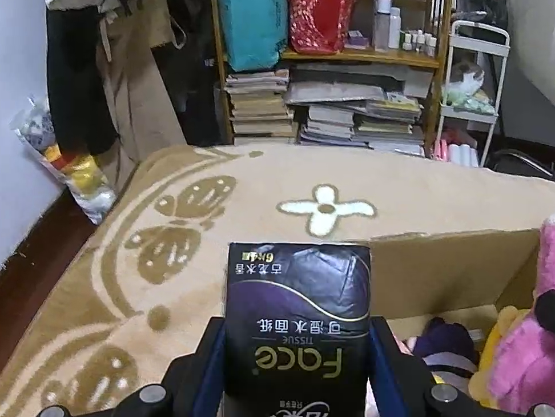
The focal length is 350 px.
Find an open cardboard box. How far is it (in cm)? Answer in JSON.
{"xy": [451, 263], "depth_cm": 24.5}
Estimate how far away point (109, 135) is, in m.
0.926
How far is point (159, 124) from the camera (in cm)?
100.8
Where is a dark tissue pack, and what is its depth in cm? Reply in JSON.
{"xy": [297, 320], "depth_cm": 10.3}
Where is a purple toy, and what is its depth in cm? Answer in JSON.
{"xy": [449, 343], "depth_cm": 24.7}
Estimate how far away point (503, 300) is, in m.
0.290
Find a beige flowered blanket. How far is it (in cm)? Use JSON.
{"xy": [332, 183], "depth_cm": 46.8}
